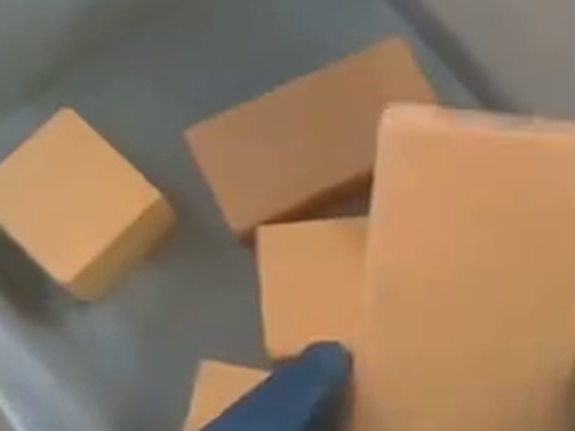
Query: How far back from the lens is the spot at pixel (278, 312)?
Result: 174 mm
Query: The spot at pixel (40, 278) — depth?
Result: 215 mm
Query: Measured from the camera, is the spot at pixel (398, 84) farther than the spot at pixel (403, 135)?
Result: Yes
